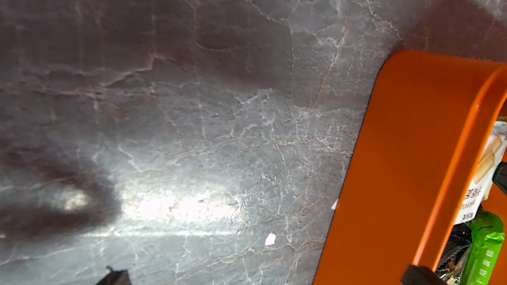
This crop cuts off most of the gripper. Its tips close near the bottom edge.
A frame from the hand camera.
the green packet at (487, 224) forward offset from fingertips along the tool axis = 0.114 m
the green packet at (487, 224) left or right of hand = right
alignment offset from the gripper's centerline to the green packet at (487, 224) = right 0.180 m / down 0.091 m
